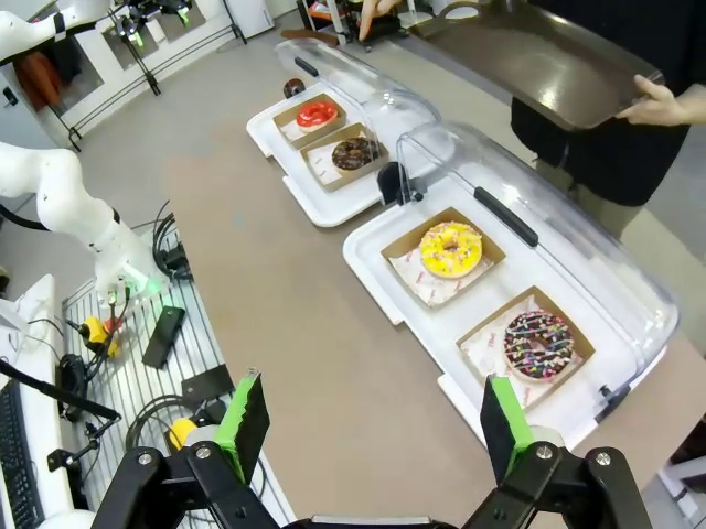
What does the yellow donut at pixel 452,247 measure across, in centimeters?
Roughly 9 cm.

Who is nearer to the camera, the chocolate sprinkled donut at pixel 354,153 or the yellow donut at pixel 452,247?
The yellow donut.

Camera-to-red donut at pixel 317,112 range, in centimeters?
Roughly 85 cm.

